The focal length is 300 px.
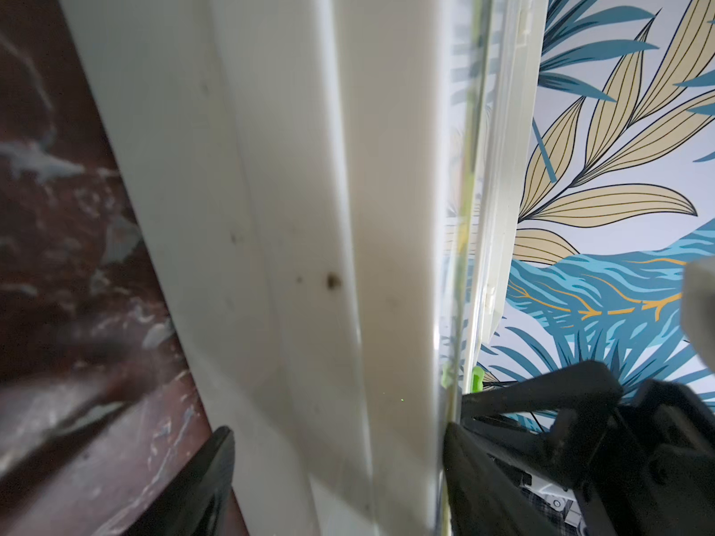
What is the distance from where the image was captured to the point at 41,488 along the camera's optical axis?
7.3 centimetres

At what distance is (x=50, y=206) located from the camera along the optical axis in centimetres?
6.8

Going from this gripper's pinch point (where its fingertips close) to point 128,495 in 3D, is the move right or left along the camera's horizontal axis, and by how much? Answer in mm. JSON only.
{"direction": "left", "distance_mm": 69}

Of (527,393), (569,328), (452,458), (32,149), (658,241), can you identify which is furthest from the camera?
(569,328)

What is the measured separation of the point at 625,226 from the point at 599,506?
0.592 m

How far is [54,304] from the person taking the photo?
71 mm

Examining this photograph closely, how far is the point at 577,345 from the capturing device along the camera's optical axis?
0.676 m

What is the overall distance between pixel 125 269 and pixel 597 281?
2.486ft

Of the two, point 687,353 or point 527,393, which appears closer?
point 527,393

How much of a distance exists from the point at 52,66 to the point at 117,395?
0.085m

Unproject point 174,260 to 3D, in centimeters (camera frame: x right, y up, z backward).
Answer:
(-5.5, 0.2, -8.6)

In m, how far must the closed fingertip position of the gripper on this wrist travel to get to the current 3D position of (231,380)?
0.038

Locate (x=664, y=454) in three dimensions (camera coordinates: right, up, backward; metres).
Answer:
(0.123, -0.070, -0.132)

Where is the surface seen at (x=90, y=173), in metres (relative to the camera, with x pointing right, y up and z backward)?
(-0.071, 0.024, -0.074)

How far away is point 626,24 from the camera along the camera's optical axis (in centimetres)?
50.2

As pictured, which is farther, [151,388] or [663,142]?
[663,142]

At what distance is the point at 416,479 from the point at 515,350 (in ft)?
2.475

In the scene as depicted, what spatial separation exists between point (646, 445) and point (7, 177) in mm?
234

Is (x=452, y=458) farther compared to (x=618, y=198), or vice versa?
(x=618, y=198)

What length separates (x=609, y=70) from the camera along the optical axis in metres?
0.525

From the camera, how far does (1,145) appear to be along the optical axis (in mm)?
59

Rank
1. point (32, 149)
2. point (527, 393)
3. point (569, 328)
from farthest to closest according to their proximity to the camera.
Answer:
point (569, 328)
point (527, 393)
point (32, 149)

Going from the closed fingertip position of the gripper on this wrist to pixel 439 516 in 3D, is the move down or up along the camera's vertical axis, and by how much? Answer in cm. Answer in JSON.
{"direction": "down", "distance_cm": 2.2}

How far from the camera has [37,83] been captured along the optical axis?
0.063 metres

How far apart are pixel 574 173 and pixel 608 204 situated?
0.077 meters

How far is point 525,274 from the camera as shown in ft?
2.224

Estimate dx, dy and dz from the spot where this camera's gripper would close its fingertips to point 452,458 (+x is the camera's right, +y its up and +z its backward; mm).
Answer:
(34, 1, 9)
